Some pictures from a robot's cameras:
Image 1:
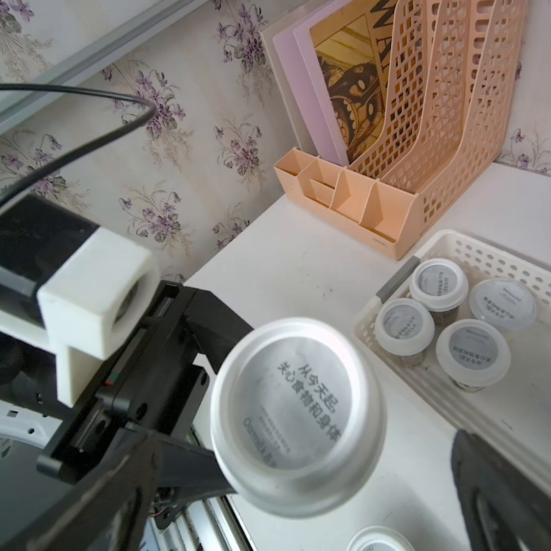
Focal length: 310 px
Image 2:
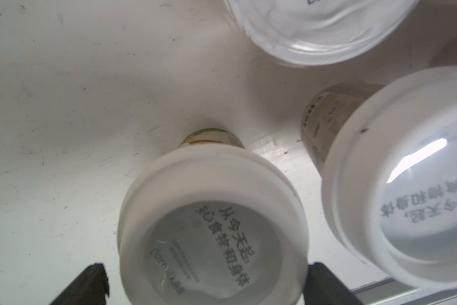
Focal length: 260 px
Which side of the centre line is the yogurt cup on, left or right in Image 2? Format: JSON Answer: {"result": "right"}
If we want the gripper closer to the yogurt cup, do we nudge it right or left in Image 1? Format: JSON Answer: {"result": "right"}
